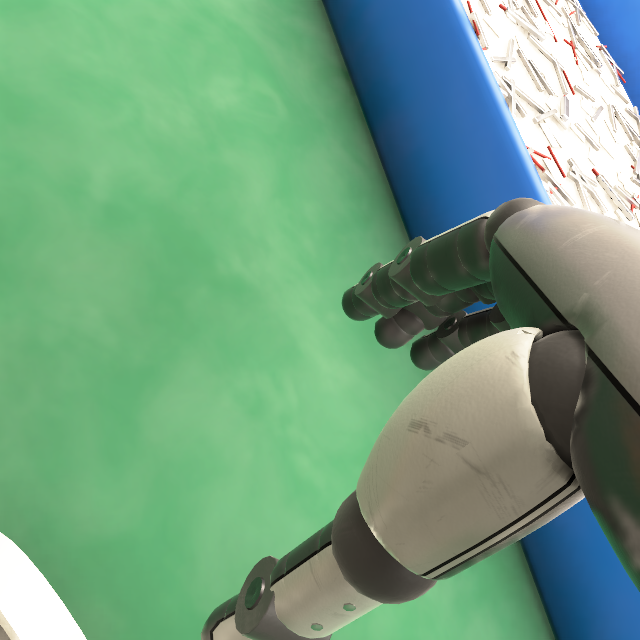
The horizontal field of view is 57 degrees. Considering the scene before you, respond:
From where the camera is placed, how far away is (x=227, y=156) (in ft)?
1.003

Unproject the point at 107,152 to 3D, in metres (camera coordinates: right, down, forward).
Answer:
(-0.095, -0.075, 0.262)

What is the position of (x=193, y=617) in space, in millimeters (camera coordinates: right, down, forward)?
(-44, 104, 206)

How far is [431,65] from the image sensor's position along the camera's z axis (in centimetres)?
34.7

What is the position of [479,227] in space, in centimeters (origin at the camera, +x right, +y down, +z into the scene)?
(3.3, -1.9, 12.1)

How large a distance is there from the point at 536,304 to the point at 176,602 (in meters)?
0.176

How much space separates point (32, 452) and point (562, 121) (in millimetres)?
522

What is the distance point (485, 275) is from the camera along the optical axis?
0.125 meters

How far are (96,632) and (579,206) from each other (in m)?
0.468

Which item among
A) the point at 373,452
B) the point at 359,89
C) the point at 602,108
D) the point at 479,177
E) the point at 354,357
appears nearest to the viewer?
the point at 373,452

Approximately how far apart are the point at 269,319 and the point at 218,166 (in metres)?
0.085

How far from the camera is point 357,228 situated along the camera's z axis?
345 mm

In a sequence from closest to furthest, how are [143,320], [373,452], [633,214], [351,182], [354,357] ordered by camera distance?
[373,452] < [143,320] < [354,357] < [351,182] < [633,214]

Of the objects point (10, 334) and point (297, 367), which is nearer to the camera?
point (10, 334)

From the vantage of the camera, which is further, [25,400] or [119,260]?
[119,260]

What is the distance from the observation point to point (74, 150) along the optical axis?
25.3 centimetres

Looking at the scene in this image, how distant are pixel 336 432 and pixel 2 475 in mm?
140

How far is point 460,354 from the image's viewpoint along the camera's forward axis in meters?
0.084

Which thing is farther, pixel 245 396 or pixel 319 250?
pixel 319 250

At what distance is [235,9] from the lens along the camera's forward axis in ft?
1.182

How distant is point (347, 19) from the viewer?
400 mm

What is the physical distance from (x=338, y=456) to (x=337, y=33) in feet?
0.969

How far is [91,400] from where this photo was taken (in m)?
0.215
